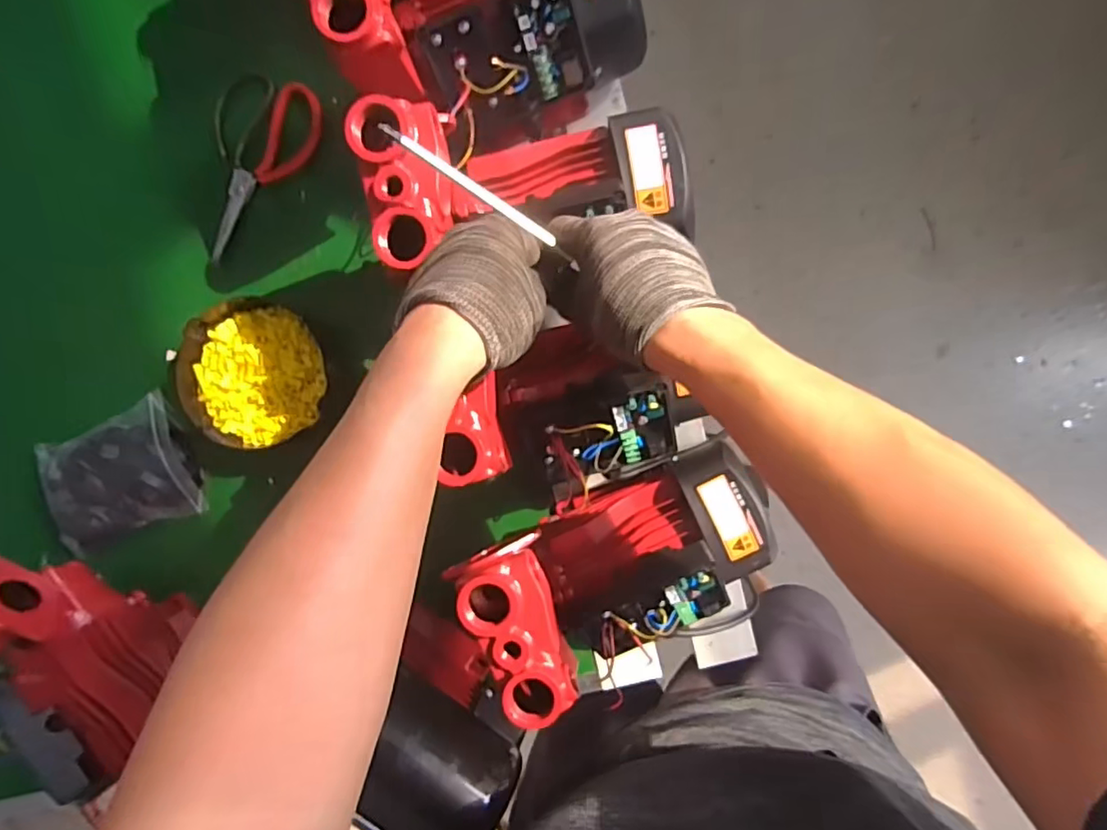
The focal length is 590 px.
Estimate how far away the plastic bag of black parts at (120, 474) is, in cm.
59.0
